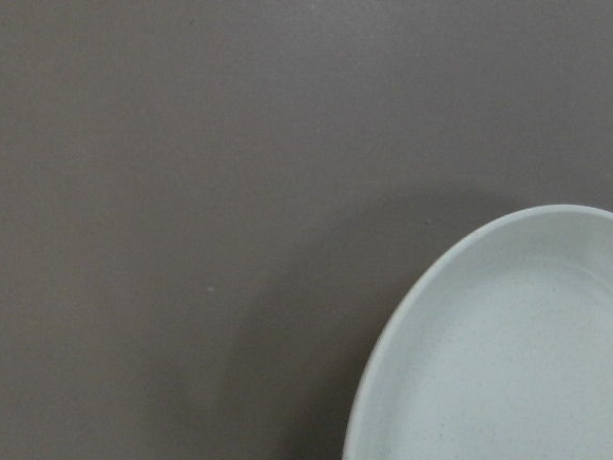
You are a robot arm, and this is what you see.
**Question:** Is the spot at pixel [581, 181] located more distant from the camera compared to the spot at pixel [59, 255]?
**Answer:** Yes.

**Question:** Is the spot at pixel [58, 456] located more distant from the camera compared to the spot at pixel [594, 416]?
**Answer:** No.

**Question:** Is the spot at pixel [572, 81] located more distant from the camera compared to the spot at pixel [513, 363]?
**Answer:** Yes.

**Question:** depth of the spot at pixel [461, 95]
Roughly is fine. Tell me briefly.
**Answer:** In this image, the depth of the spot at pixel [461, 95] is roughly 9 inches.

